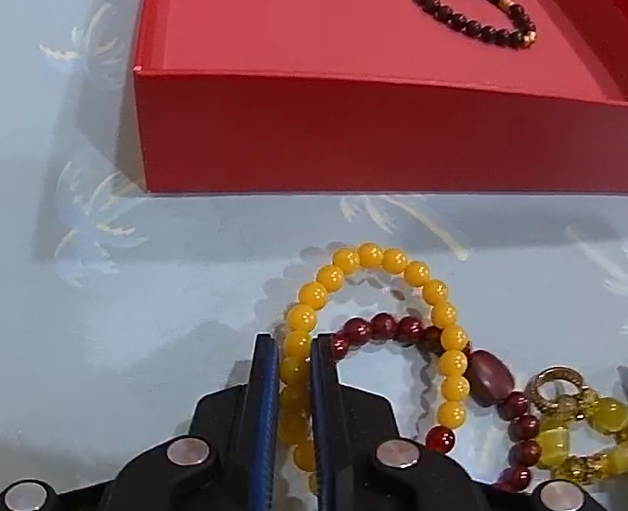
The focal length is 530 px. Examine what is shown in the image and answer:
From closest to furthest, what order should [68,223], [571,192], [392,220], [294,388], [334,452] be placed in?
[334,452] → [294,388] → [68,223] → [392,220] → [571,192]

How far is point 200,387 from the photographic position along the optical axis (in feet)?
0.435

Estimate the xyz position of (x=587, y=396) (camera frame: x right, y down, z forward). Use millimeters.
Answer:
(84, 45, 145)

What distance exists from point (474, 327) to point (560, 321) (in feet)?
0.110

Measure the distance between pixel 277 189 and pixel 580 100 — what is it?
100mm

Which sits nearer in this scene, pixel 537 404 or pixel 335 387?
pixel 335 387

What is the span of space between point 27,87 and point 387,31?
6.23 inches

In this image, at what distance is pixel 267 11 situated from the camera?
8.58 inches

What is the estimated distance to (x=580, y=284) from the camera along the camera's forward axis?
172 millimetres

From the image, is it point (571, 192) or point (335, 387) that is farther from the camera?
point (571, 192)

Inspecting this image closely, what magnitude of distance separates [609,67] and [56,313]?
0.286 m

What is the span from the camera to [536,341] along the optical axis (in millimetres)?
158

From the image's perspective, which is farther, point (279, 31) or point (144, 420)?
point (279, 31)

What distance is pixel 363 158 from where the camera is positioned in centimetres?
15.7

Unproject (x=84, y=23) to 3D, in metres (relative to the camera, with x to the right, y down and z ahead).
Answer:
(-0.098, -0.098, 0.196)

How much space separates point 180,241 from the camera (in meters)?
0.153

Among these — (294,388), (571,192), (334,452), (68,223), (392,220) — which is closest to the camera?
(334,452)

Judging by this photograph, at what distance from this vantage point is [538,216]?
18.4 centimetres

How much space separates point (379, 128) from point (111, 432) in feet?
0.356

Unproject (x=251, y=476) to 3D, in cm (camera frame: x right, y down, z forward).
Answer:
(-0.9, 3.5, 7.7)

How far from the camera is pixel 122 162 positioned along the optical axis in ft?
0.537

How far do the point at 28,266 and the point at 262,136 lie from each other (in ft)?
0.257

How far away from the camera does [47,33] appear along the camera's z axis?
0.189 m
